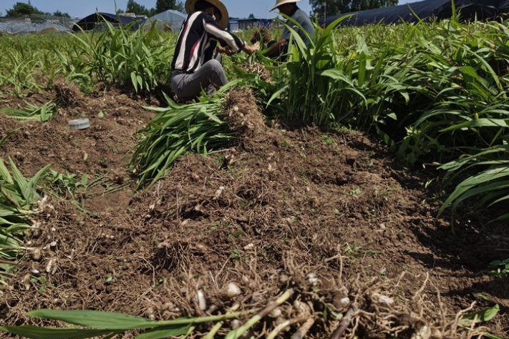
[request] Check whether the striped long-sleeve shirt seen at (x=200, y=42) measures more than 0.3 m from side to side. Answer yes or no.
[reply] yes
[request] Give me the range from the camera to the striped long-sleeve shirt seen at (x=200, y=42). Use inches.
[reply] 149.4 in
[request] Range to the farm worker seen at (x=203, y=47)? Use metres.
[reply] 3.832 m
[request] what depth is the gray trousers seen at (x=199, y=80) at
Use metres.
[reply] 3.633 m
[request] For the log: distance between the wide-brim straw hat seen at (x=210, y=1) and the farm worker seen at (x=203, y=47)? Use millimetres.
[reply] 456 mm
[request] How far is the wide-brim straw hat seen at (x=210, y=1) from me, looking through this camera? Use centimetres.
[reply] 392.0 cm
